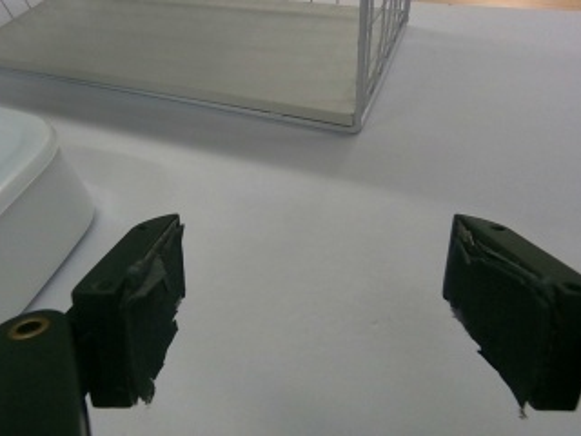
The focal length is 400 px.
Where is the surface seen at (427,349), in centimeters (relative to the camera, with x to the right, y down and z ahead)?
(5.9, 5.7, 17.1)

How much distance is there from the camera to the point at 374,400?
0.524ft

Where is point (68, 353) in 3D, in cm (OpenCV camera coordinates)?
(-3.4, 2.1, 5.9)

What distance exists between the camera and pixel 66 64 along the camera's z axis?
33.4 centimetres

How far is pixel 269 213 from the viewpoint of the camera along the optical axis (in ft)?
0.742

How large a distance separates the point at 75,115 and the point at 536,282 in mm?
331

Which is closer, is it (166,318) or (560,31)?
(166,318)

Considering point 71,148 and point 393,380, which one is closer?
point 393,380

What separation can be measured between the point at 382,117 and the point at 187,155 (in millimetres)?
134

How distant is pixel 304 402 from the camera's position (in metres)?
0.161

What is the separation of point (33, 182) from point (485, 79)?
29.5 cm

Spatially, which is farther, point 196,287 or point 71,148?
point 71,148

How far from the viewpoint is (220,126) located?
0.918ft

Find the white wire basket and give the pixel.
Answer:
[367,55]

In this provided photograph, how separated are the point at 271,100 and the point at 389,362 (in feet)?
0.607

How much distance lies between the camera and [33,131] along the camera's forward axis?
190mm

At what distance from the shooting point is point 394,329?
0.177m

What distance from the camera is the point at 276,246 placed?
0.211 m
